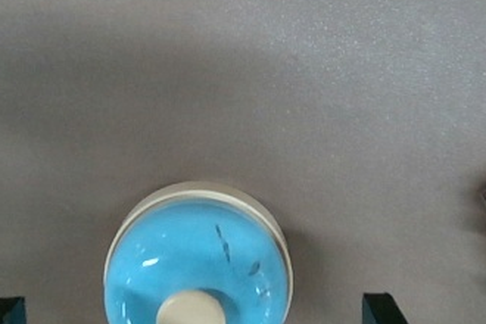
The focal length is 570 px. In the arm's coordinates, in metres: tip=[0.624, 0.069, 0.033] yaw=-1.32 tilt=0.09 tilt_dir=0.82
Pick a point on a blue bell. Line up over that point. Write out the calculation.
Blue bell: pixel (196, 283)
Spot straight below the gripper: (194, 305)
Offset right in the image ~ 0.001 m
Offset up in the image ~ 0.006 m
Image right, in the arm's axes = (cos(yaw), sin(yaw)) = (cos(-1.32), sin(-1.32)) = (0.248, -0.969)
Image up, in the arm's axes = (-sin(yaw), cos(yaw)) = (0.969, 0.248)
Move = offset right * image right + offset up * image up = 0.001 * (0.248, -0.969) + 0.006 * (0.969, 0.248) = (0.006, 0.001) m
Target = tip + move = (0.624, 0.069) + (0.006, 0.001) = (0.630, 0.070) m
Length of the move = sqrt(0.006**2 + 0.001**2) = 0.006 m
Lined up before moving (within 0.02 m)? 0.006 < 0.02, so yes
